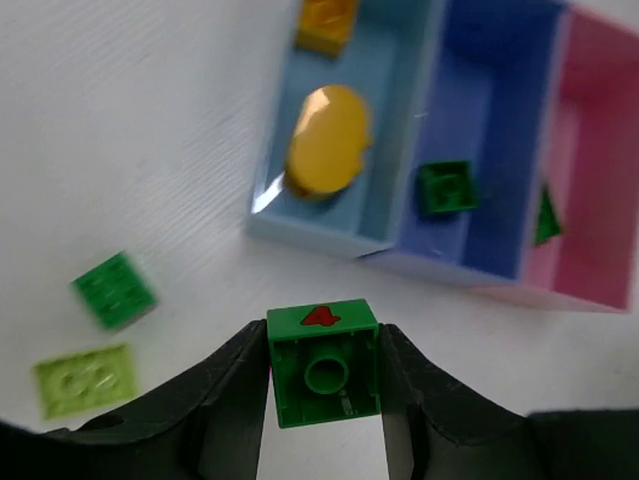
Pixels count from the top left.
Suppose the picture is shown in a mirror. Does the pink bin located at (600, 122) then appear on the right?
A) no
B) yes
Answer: A
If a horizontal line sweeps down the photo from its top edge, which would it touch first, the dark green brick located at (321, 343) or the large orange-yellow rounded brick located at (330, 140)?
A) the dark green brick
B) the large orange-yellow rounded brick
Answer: B
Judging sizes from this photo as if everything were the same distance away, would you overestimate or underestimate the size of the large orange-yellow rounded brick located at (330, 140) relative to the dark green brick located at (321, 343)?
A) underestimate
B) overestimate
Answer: A
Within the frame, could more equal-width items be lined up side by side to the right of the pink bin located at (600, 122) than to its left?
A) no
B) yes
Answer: A
